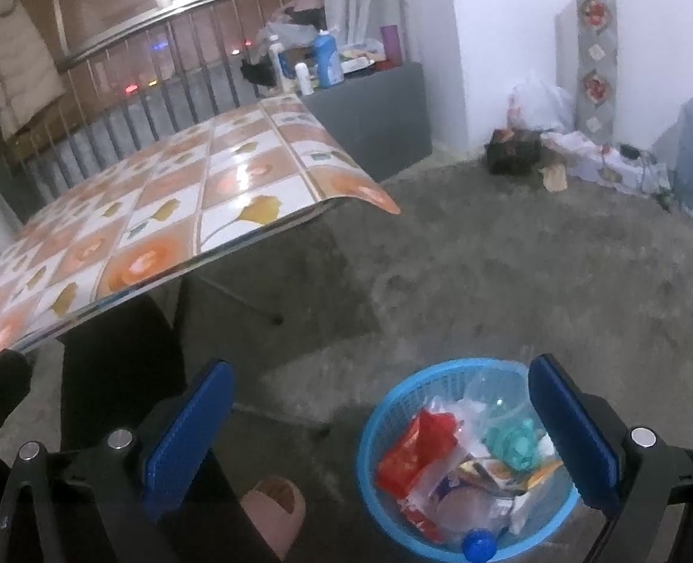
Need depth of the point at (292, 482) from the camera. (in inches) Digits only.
22.7
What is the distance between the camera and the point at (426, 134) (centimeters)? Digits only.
137.6
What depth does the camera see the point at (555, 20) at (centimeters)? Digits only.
109.6
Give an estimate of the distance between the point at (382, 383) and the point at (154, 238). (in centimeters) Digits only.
51.5
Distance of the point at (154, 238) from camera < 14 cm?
No
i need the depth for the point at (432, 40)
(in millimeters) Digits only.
1167
